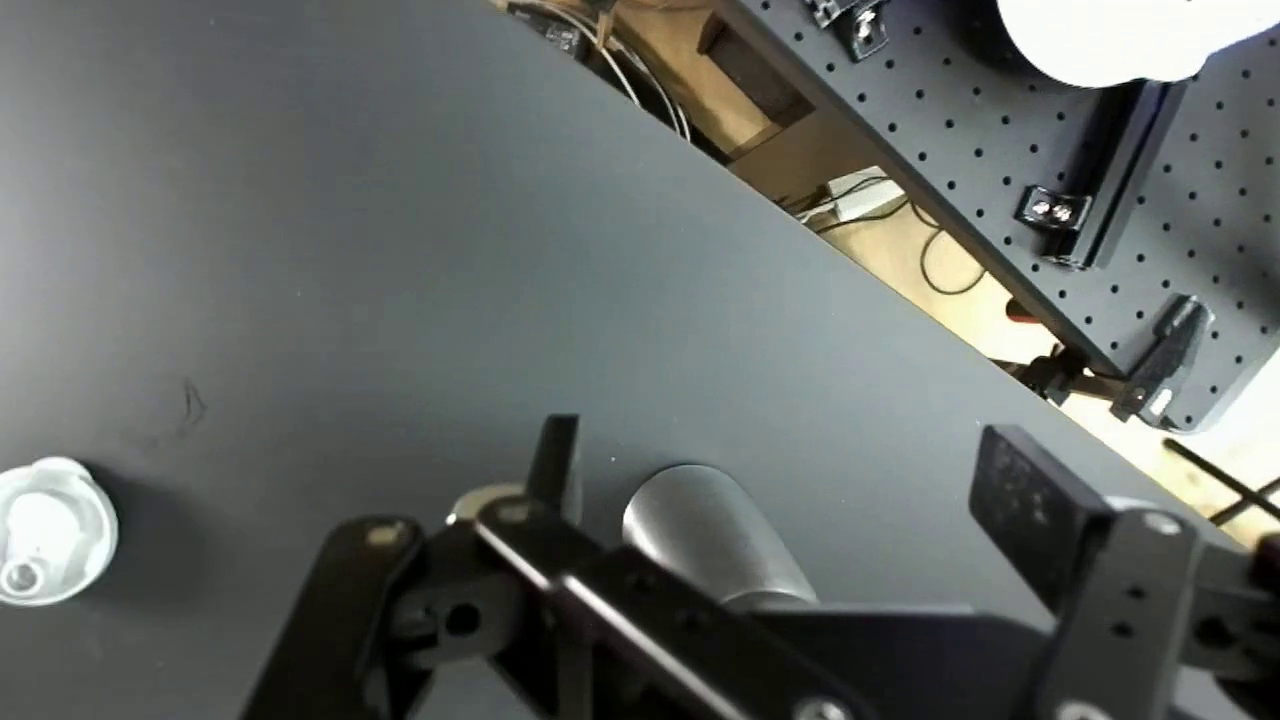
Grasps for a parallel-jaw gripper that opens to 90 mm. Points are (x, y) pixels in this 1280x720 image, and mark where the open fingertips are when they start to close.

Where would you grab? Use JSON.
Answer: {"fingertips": [[1115, 353], [1203, 363]]}

